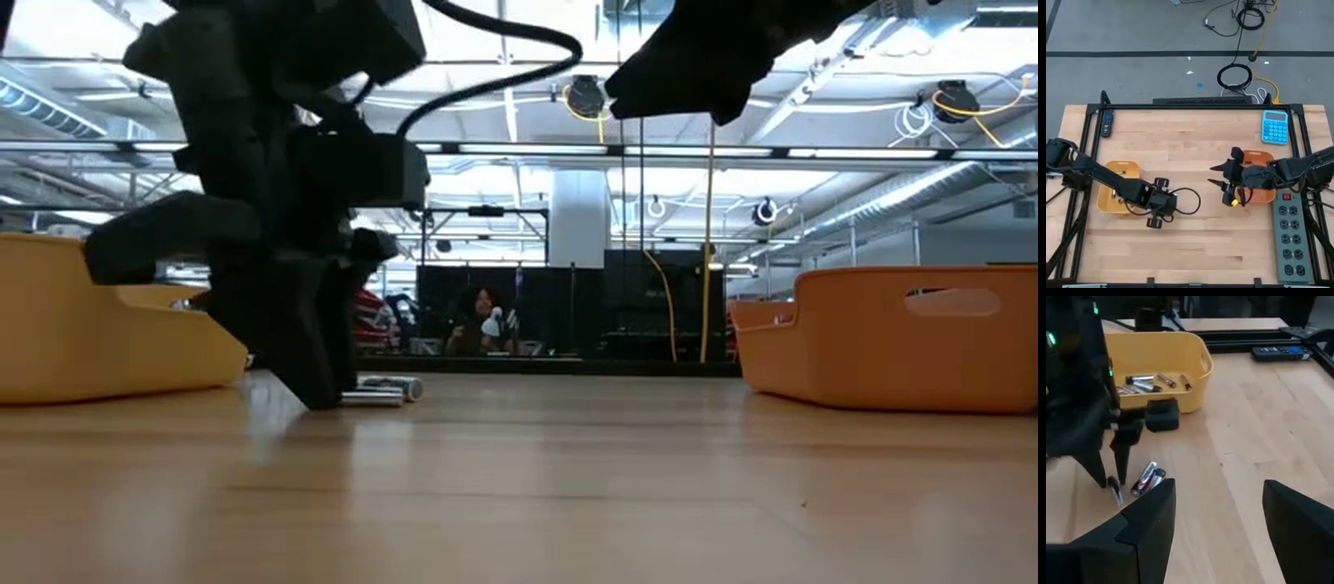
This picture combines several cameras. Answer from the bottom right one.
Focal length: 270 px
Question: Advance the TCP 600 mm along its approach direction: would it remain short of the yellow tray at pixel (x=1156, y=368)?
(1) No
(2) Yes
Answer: 1

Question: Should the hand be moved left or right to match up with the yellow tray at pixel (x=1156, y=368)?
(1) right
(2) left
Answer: 2

